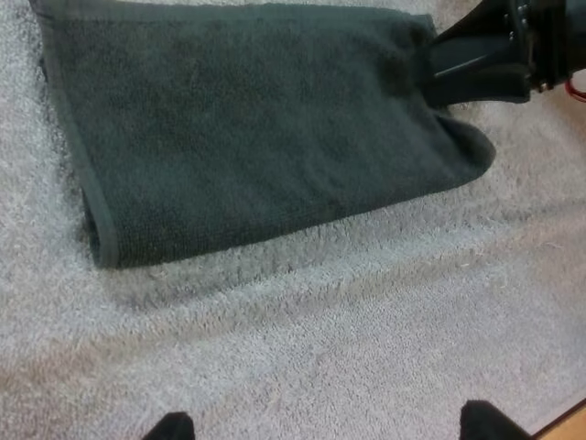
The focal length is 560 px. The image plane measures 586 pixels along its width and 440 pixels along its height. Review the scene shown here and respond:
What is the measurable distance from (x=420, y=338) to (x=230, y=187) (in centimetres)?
16.7

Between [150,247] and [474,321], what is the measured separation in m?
0.24

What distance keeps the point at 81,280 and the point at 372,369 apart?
18.5 cm

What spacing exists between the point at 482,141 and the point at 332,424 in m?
0.26

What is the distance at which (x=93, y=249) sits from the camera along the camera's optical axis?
29.5 centimetres

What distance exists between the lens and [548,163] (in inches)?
19.84

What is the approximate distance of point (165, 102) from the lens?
1.096 feet

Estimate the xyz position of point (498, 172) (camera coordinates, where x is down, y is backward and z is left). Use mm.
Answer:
(-47, -467, -161)

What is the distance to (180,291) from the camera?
0.31 meters

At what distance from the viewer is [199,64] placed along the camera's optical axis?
0.35 metres

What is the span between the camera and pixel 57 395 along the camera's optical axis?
27.0 centimetres

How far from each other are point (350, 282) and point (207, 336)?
0.341 ft

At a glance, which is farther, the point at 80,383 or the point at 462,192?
the point at 462,192

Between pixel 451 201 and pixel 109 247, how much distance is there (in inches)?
10.16

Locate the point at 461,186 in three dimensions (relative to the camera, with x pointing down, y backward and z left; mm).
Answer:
(-34, -440, -122)

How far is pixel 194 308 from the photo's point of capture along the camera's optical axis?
0.31m

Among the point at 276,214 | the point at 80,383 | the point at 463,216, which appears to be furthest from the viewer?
the point at 463,216

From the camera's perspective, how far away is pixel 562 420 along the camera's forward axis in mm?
431

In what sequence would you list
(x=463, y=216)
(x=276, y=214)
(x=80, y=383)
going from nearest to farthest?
(x=80, y=383), (x=276, y=214), (x=463, y=216)

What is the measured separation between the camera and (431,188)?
16.59 inches

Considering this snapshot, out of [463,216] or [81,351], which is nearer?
[81,351]

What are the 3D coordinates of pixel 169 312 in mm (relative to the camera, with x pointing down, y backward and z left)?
(45, -306, 74)

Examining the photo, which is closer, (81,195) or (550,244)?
(81,195)
